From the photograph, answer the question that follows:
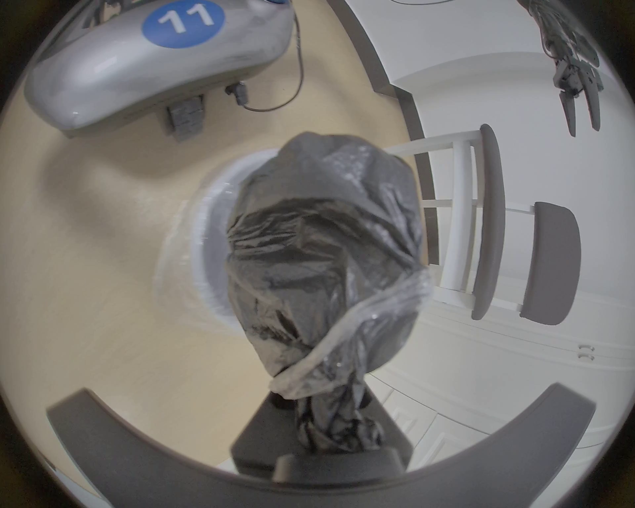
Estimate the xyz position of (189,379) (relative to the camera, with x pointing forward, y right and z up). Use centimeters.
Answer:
(31.5, -33.6, -32.5)

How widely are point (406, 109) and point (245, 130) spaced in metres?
0.954

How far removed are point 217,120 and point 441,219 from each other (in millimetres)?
1247

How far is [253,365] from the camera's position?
1.419 feet

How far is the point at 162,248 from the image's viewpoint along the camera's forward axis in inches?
10.74

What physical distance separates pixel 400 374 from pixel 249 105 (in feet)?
3.271

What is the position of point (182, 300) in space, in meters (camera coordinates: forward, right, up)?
(0.310, -0.299, -0.101)

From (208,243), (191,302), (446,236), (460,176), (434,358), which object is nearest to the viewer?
(208,243)

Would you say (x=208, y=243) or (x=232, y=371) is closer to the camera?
(x=208, y=243)

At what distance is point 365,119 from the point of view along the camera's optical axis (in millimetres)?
592

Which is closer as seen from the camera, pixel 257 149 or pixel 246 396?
pixel 257 149

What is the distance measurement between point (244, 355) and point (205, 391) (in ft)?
0.536

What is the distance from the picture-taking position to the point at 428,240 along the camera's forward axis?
112.1 cm

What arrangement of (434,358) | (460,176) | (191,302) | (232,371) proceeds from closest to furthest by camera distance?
(460,176) < (191,302) < (232,371) < (434,358)

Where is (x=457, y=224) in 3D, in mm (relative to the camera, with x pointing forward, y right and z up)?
(257, 252, 54)

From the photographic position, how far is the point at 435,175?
856 millimetres

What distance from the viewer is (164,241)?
275 mm

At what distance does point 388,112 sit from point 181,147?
925 millimetres

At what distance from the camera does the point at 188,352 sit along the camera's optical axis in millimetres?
317

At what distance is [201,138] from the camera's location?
0.282 meters

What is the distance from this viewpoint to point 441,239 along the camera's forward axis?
1044 millimetres

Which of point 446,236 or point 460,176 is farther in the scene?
point 446,236

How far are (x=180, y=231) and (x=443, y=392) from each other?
902 mm
